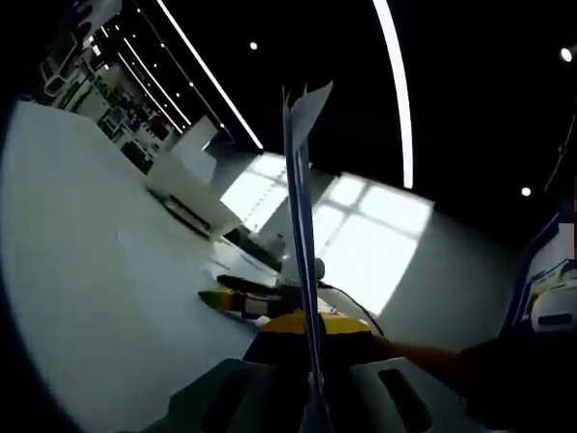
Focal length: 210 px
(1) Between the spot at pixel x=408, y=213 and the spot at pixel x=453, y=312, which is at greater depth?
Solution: The spot at pixel x=408, y=213.
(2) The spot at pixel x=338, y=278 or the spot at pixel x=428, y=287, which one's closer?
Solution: The spot at pixel x=428, y=287.
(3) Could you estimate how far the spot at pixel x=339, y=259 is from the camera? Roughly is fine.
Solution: 2.7 meters.
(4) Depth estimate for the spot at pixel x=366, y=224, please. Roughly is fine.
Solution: 2.8 meters.
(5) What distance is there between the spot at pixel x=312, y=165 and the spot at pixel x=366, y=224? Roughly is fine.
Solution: 1.7 meters.
